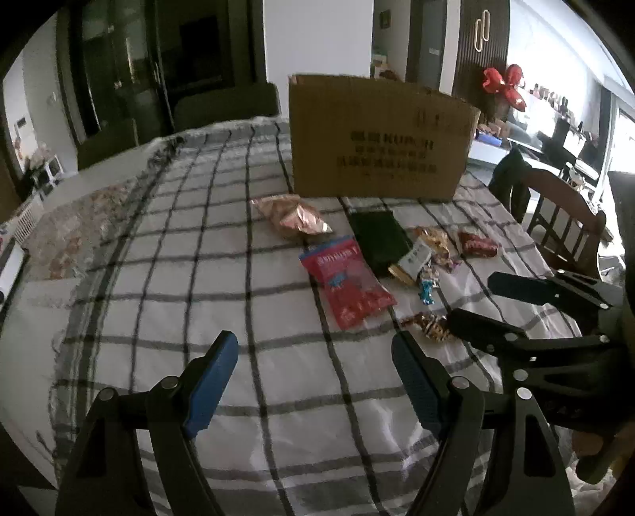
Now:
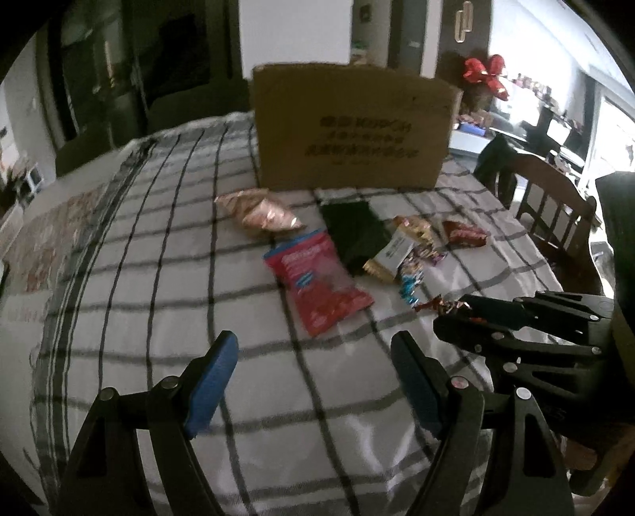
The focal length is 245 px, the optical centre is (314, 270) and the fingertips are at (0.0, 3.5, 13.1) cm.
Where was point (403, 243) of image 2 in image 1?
[423, 250]
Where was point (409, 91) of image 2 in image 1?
[432, 110]
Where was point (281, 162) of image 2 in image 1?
[313, 171]
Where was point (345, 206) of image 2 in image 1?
[371, 215]
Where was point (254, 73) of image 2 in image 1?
[290, 86]
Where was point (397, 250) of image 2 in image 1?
[417, 257]
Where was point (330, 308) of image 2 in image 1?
[359, 305]
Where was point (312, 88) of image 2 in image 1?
[344, 104]
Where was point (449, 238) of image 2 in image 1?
[463, 248]
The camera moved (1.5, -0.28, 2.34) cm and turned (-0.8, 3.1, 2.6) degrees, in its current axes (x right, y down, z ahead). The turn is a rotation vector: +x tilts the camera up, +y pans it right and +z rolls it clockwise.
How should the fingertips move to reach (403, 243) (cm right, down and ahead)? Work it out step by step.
Match in image 1: (423, 250)
Lens distortion: small
Corrected for the turn = (423, 250) rotated by (0.8, -3.1, -2.6) degrees = (407, 243)
Shift in x = 407 - 403 = 4 px, too small to triangulate
Estimated depth: about 19.5 cm
Right of the camera: about 7.5 cm
Down from the camera: about -2.3 cm
Offset = (right, down, depth) - fingertips = (7.5, -2.3, 19.5) - (0.0, 3.5, 13.1) = (7.5, -5.8, 6.4) cm
Is that point where the fingertips would close? no
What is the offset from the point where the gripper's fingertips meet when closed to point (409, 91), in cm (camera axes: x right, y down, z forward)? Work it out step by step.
Match in image 1: (432, 110)
Lens distortion: too large to triangulate
Estimated depth: about 18.8 cm
Right of the camera: about 9.7 cm
Down from the camera: about -18.3 cm
Offset = (right, down, depth) - fingertips = (9.7, -18.3, 18.8) - (0.0, 3.5, 13.1) = (9.7, -21.8, 5.7) cm
Is that point where the fingertips would close? no
